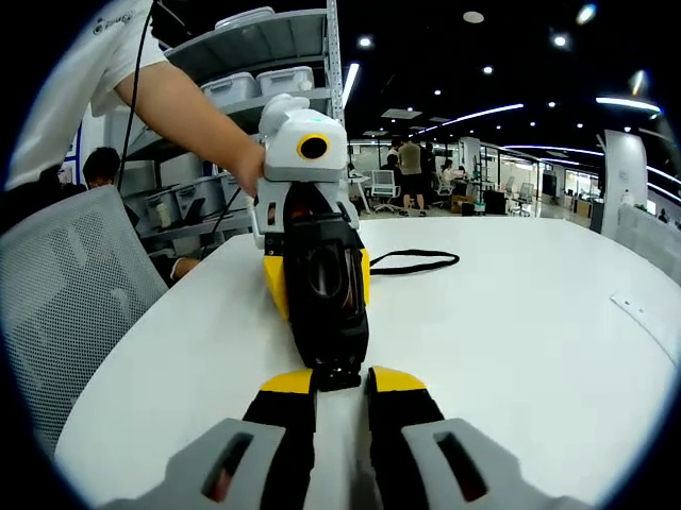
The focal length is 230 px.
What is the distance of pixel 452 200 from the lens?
381.6cm

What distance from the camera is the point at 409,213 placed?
376.4cm

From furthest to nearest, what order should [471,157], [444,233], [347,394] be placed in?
[471,157] → [444,233] → [347,394]

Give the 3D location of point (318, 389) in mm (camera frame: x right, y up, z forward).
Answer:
(-14, -71, 110)

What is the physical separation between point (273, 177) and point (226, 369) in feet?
0.534

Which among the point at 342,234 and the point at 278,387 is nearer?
the point at 278,387

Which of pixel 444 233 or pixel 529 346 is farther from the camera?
pixel 444 233

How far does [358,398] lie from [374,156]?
592.8 centimetres

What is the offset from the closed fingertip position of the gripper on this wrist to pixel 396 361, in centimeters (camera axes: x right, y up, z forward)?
(2.9, -0.1, 0.4)

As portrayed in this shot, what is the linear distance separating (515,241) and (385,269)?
11.44 inches

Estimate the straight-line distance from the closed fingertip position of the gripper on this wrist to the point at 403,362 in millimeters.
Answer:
33

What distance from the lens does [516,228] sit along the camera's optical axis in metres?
0.410

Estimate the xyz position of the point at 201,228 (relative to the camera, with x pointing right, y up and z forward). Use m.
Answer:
(-0.685, 0.160, 0.919)

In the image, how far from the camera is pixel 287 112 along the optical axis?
0.524 feet

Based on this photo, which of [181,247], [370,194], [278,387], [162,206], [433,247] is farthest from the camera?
[370,194]

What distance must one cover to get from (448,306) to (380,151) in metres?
5.854

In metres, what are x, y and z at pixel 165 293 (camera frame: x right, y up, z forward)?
(-0.236, -0.042, 0.227)

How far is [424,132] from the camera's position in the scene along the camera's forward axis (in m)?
5.075

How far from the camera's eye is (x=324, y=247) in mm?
116

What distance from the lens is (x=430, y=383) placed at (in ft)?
0.361

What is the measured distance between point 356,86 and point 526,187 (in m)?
4.416

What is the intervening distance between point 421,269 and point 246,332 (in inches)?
7.62

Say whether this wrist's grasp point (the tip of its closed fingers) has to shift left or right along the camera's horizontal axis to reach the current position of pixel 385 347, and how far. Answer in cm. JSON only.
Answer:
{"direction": "right", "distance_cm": 2.4}

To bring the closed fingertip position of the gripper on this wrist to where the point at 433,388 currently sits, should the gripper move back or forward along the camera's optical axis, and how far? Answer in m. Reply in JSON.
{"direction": "back", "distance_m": 0.019}

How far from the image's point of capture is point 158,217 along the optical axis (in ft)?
3.266

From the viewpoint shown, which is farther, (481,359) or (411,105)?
(411,105)

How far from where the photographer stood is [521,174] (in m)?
4.105
